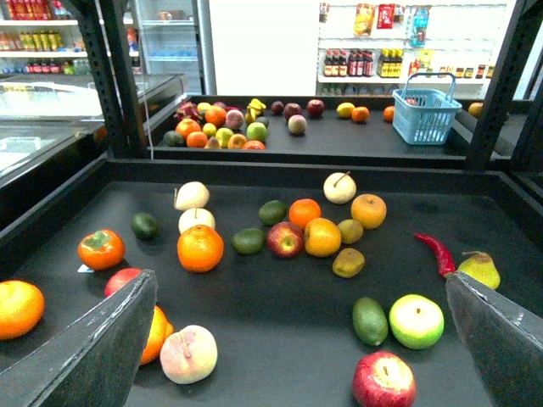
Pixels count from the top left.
**Find the depth of the point at (514,158). Measure in centimetres.**
117.6 centimeters

**Find the distance between the point at (347,113) and the camera. Measure in centimetres.**
206.0 centimeters

**What distance is the point at (221,309) from the camera at (centimetres)?**
63.7 centimeters

**If I drew a straight line from the point at (64,184) to the point at (514,158), how long would it be (centimetres)?**
144.4 centimeters

**Along the viewing direction, how far away is the point at (102,73) (centimetres)?**
92.8 centimeters

